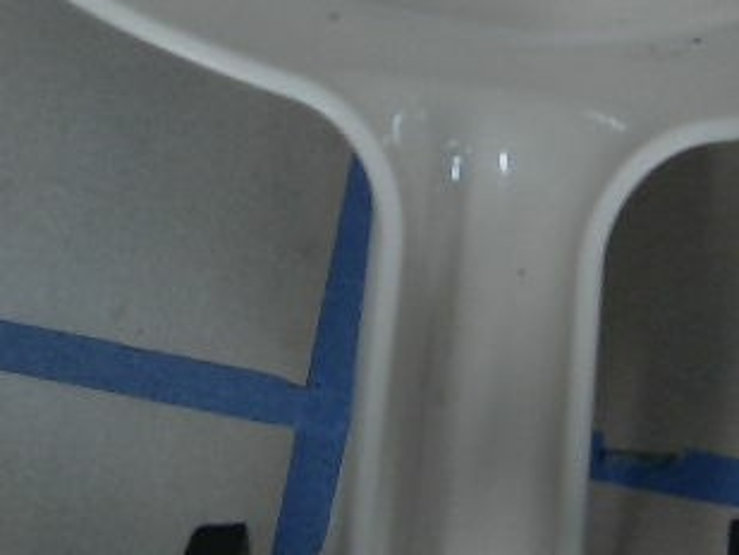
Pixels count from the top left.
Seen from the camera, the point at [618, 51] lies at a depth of 19 cm.
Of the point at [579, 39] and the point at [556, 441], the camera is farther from the point at [579, 39].
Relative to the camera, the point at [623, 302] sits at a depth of 21 cm.
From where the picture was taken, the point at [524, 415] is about 14 cm away.
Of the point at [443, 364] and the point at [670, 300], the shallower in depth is the point at [443, 364].
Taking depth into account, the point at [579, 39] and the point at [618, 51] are 1 cm apart.
